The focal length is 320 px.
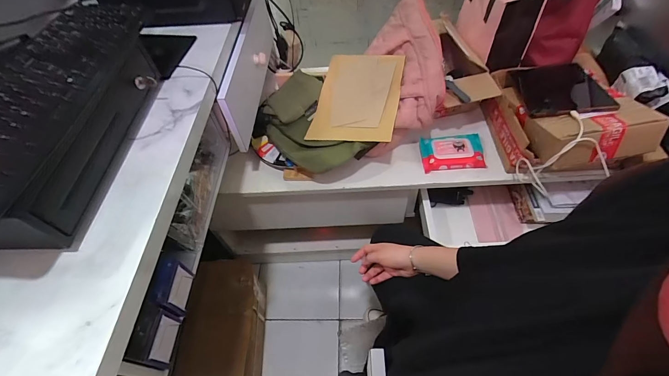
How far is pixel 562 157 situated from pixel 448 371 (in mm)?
542

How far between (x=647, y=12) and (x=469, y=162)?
1.968 ft

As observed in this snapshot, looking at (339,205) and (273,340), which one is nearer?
(339,205)

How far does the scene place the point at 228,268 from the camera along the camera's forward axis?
37.83 inches

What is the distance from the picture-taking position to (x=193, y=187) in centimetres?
58.0

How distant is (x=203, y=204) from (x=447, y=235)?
0.68 meters

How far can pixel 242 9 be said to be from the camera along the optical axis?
71.2 cm

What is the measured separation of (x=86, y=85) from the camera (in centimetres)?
43.0

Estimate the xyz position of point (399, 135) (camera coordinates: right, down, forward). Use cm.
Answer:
(15.3, -12.4, 76.3)

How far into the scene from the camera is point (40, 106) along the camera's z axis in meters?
0.40

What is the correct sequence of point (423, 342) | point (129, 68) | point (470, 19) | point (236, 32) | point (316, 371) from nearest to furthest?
point (423, 342) → point (129, 68) → point (236, 32) → point (470, 19) → point (316, 371)

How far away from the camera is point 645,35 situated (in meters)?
0.82

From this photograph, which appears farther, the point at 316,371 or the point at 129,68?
the point at 316,371

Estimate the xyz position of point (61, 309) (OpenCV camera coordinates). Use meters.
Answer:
(-0.300, 0.134, 0.364)

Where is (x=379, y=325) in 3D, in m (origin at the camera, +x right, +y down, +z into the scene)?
(0.091, 0.273, 0.641)

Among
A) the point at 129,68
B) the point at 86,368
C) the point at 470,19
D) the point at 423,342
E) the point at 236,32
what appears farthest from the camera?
the point at 470,19

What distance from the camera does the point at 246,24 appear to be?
0.76 m

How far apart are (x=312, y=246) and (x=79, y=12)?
861 millimetres

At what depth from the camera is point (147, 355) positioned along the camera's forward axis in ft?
1.39

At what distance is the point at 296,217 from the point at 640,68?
0.89 metres

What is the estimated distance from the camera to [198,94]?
0.57 meters

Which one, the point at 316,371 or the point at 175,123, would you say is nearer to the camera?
the point at 175,123

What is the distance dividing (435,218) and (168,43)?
2.580ft
